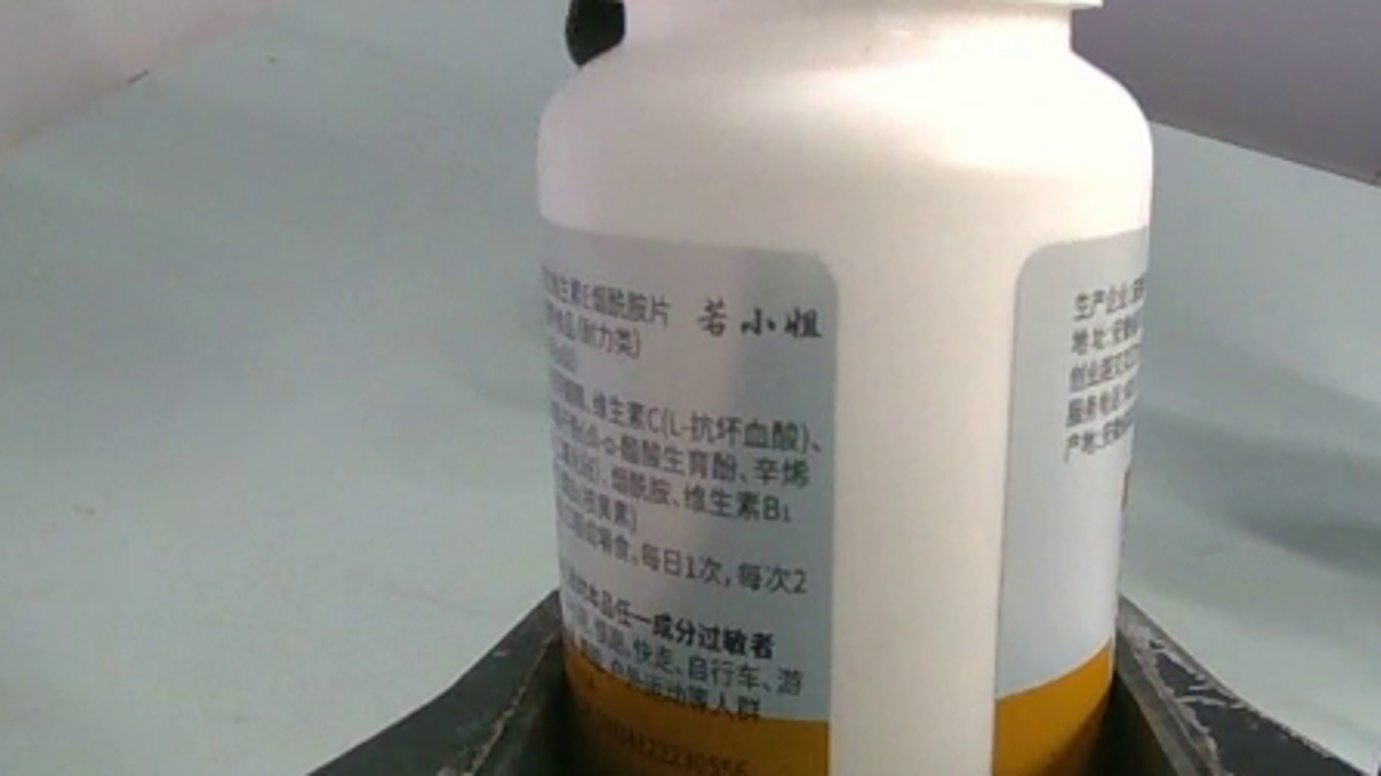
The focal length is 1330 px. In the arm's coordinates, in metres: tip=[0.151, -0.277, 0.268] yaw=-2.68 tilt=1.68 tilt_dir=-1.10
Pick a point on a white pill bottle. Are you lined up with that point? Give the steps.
White pill bottle: pixel (848, 159)
Spot straight below the gripper: (857, 626)
Offset right in the image ~ -0.002 m
Offset up in the image ~ -0.017 m, after correcting for the viewing angle (in raw pixels, the point is above the landing spot)
Image right, in the arm's axes = (cos(yaw), sin(yaw)) = (cos(-2.68), sin(-2.68)) = (-0.895, -0.445)
Image up, in the arm's axes = (-sin(yaw), cos(yaw)) = (0.445, -0.895)
Move = offset right * image right + offset up * image up = -0.002 * (-0.895, -0.445) + (-0.017) * (0.445, -0.895) = (-0.006, 0.016) m
New position = tip + move = (0.151, -0.277) + (-0.006, 0.016) = (0.145, -0.261) m
Length of the move = sqrt((-0.006)**2 + 0.016**2) = 0.017 m
Lined up (within 0.02 m)? 0.017 < 0.02, so yes
